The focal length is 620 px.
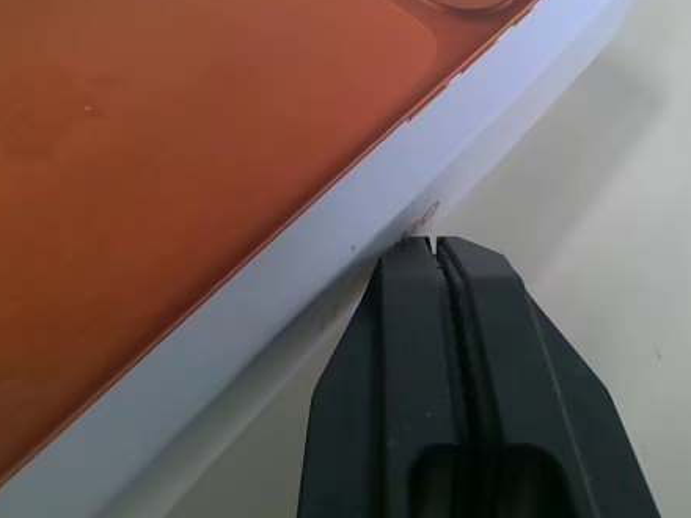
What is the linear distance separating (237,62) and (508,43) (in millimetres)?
44

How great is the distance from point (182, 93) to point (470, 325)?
0.178 feet

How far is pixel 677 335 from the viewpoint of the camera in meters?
0.133

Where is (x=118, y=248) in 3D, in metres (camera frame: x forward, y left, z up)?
(0.081, 0.029, 0.001)

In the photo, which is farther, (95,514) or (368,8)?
(368,8)

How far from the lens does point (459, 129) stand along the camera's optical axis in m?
0.092

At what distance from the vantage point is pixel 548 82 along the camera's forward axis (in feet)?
0.358

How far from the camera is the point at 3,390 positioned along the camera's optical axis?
73mm

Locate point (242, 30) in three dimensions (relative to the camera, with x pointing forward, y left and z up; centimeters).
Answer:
(9.7, 1.6, 3.6)

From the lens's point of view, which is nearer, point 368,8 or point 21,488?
point 21,488

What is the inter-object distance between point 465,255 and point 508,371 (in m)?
0.024

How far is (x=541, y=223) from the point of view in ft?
0.475

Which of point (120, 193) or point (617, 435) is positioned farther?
point (120, 193)

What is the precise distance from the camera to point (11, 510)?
0.223 feet

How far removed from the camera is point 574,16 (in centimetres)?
10.3

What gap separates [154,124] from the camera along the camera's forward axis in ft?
0.292

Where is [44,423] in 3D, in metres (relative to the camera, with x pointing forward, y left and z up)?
(0.072, 0.033, -0.018)

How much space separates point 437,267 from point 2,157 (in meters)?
0.061

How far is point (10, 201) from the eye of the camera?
83mm

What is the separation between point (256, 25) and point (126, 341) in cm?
5.3

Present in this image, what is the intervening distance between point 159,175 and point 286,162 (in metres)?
0.017
